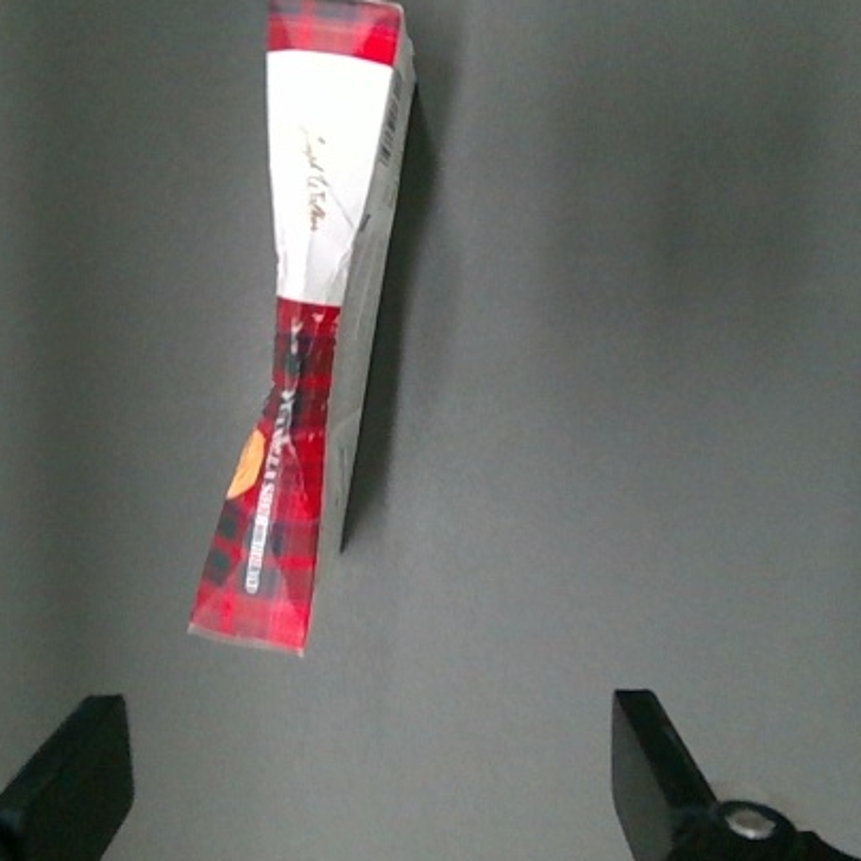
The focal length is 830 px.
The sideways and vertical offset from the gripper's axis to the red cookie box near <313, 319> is 2.2 centimetres to the left and 7.2 centimetres up.
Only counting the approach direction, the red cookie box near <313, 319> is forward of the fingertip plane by 10.5 centimetres.
